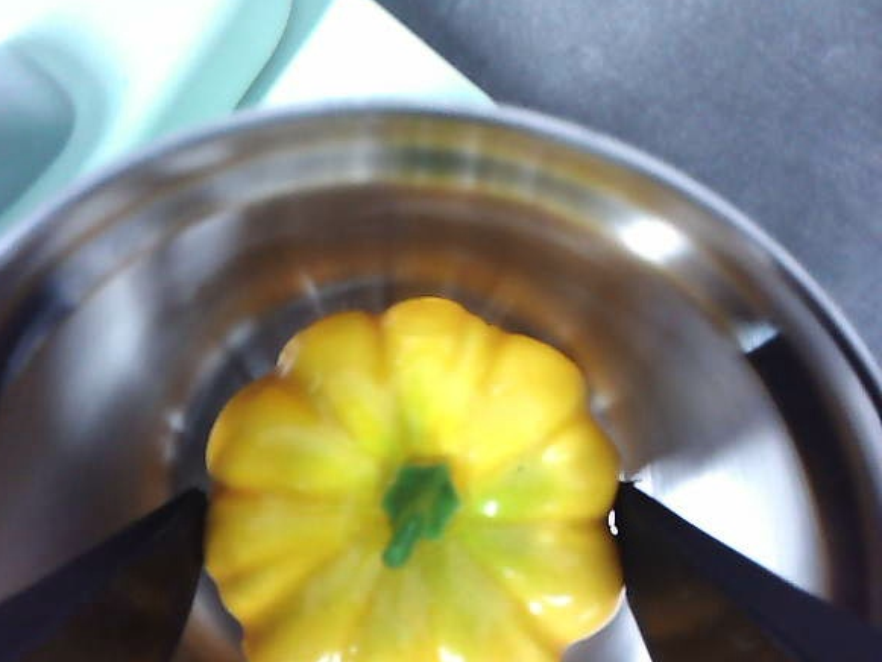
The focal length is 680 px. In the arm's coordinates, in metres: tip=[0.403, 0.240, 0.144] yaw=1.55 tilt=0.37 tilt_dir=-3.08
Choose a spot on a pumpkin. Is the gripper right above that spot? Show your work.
Pumpkin: at (412, 424)
Where the gripper would land: (413, 510)
Offset right in the image ≈ 0.000 m
Offset up in the image ≈ 0.017 m
Image right, in the arm's axes = (cos(yaw), sin(yaw)) = (cos(1.55), sin(1.55)) = (0.021, 1.000)
Image up, in the arm's axes = (-sin(yaw), cos(yaw)) = (-1.000, 0.021)
Move = offset right × image right + offset up × image up = 0.000 × (0.021, 1.000) + 0.017 × (-1.000, 0.021) = (-0.017, 0.000) m
Goal = tip + move = (0.403, 0.240) + (-0.017, 0.000) = (0.386, 0.240) m
Distance to move = √((-0.017)² + 0.000²) = 0.017 m
Lined up (within 0.02 m)? 0.017 < 0.02, so yes
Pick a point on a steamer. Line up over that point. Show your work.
Steamer: at (412, 135)
Where the gripper would land: (413, 510)
Offset right in the image ≈ -0.001 m
Offset up in the image ≈ 0.060 m
Image right, in the arm's axes = (cos(yaw), sin(yaw)) = (cos(1.55), sin(1.55)) = (0.021, 1.000)
Image up, in the arm's axes = (-sin(yaw), cos(yaw)) = (-1.000, 0.021)
Move = offset right × image right + offset up × image up = -0.001 × (0.021, 1.000) + 0.060 × (-1.000, 0.021) = (-0.060, 0.000) m
Goal = tip + move = (0.403, 0.240) + (-0.060, 0.000) = (0.343, 0.240) m
Distance to move = √((-0.060)² + 0.000²) = 0.060 m
Lined up before the move (within 0.02 m)? 0.060 ≥ 0.02, so no
